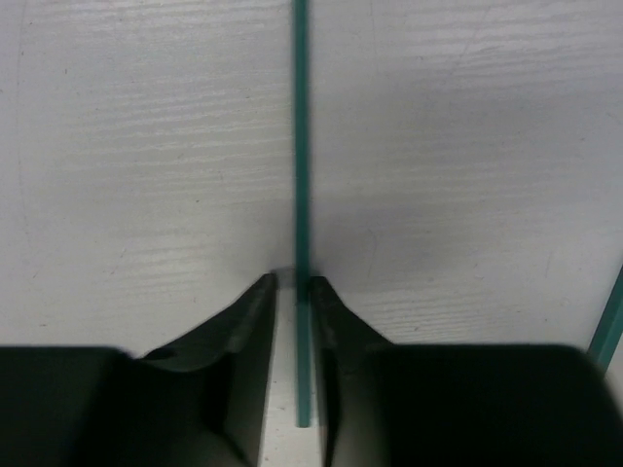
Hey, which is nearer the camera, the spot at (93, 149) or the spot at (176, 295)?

the spot at (93, 149)

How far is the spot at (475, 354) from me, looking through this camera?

around 3.3 cm

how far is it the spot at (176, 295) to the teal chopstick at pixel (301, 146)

around 7.8 cm

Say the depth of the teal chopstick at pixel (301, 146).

around 12.6 cm

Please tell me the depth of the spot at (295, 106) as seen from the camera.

around 12.0 cm

